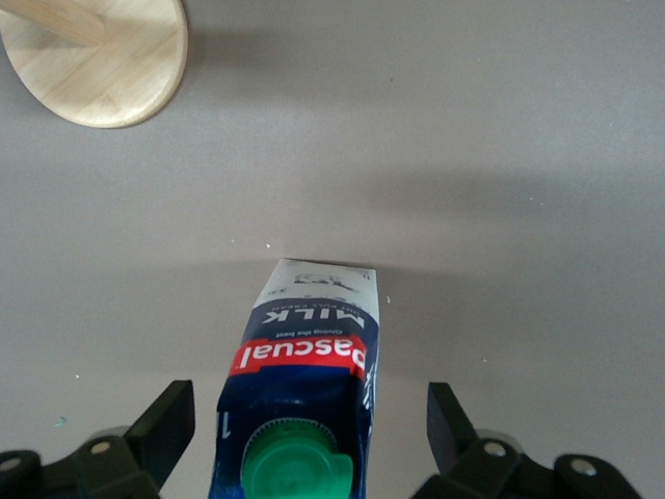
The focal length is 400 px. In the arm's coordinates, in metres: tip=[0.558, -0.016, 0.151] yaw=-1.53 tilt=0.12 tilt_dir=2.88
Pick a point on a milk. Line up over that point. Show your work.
Milk: at (303, 385)
Spot straight below the gripper: (310, 406)
Gap right in the image ≈ 0.001 m
Gap up in the image ≈ 0.023 m
Image right, in the arm's axes = (cos(yaw), sin(yaw)) = (cos(-1.53), sin(-1.53)) = (0.041, -0.999)
Image up, in the arm's axes = (-sin(yaw), cos(yaw)) = (0.999, 0.041)
Move = gap right × image right + gap up × image up = 0.001 × (0.041, -0.999) + 0.023 × (0.999, 0.041) = (0.023, 0.000) m
Target = tip + move = (0.558, -0.016) + (0.023, 0.000) = (0.581, -0.016) m
Distance to move = √(0.023² + 0.000²) = 0.023 m
Already lined up (within 0.02 m)? 0.023 ≥ 0.02, so no
